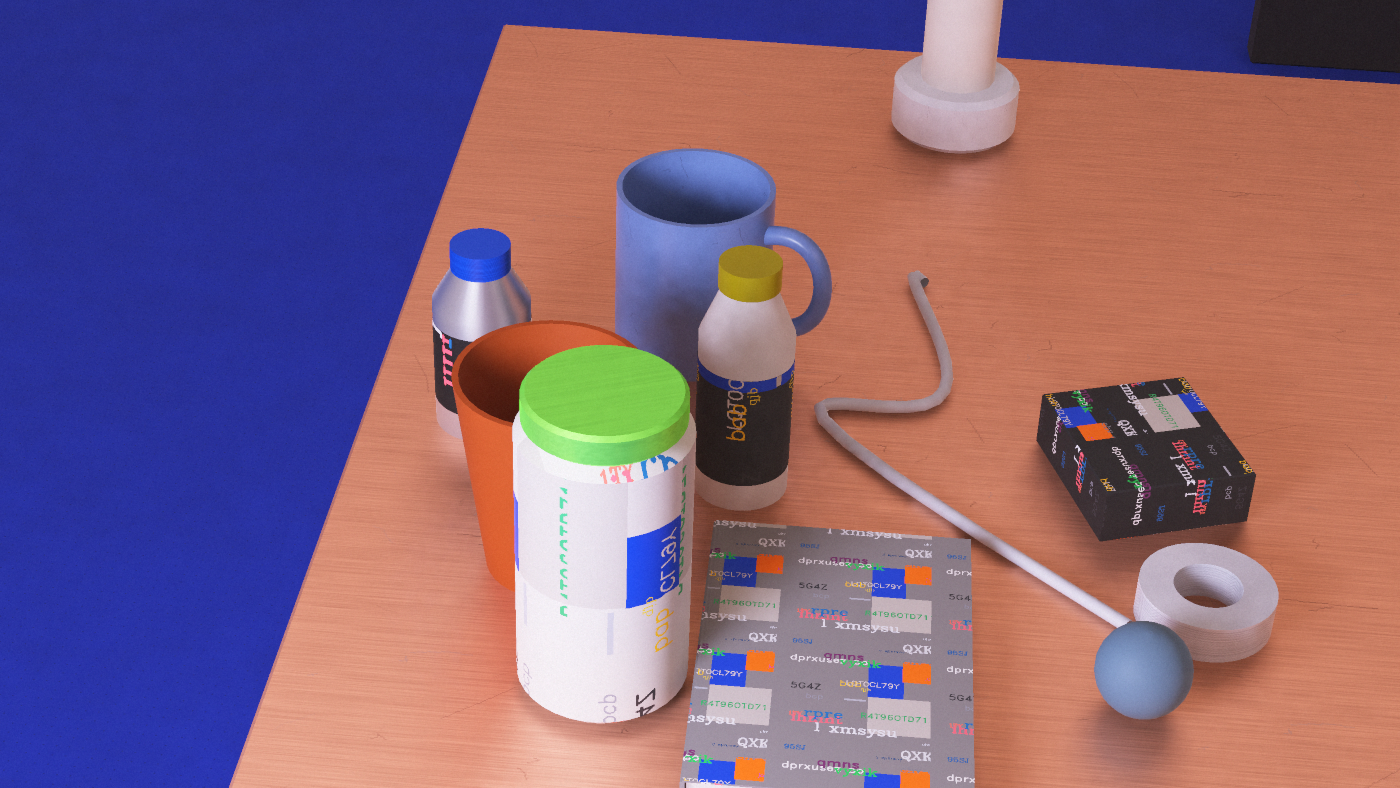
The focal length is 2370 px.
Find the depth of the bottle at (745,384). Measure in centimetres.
111.6 centimetres.

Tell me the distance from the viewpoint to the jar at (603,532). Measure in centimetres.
96.3 centimetres.

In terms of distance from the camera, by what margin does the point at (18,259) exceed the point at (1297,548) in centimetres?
151.9 centimetres.

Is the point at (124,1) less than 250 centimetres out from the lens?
No.

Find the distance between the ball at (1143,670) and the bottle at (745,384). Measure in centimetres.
23.1 centimetres.

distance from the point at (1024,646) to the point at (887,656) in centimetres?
7.4 centimetres.

